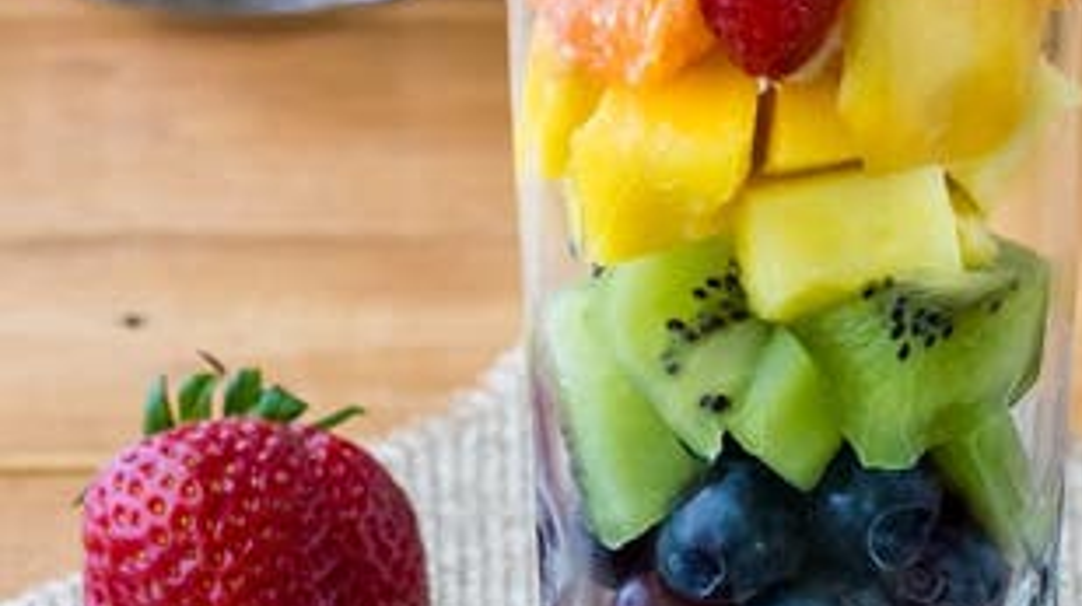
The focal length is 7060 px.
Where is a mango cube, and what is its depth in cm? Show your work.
Position in the image: (842, 236)
Edge pixels: (737, 257), (954, 218)
Apparent size = sqrt((954 - 737)^2 + (257 - 218)^2) = 220 px
Real size: about 2.3 cm
Depth = focal length * real size / apparent size = 7060 * 2.3 / 220 = 73.8 cm
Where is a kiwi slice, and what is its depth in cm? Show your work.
Position in the image: (611, 425)
Edge pixels: (562, 292), (646, 534)
Apparent size = sqrt((646 - 562)^2 + (534 - 292)^2) = 256 px
Real size: about 2.7 cm
Depth = focal length * real size / apparent size = 7060 * 2.7 / 256 = 74.5 cm
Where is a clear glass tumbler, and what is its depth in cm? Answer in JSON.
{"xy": [796, 324], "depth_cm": 74.4}
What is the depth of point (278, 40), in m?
1.041
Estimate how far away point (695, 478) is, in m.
0.754
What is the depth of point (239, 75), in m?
1.025
